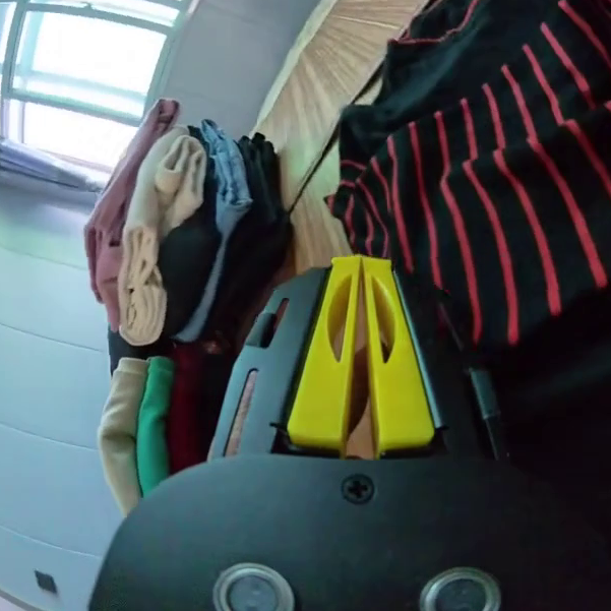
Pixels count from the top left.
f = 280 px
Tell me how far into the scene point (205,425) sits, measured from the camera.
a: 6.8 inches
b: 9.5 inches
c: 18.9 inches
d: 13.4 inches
c: 18.9 inches
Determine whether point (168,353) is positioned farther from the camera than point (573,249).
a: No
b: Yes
b: Yes
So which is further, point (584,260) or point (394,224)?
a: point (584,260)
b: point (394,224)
b: point (394,224)
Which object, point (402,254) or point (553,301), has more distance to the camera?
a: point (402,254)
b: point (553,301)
a: point (402,254)
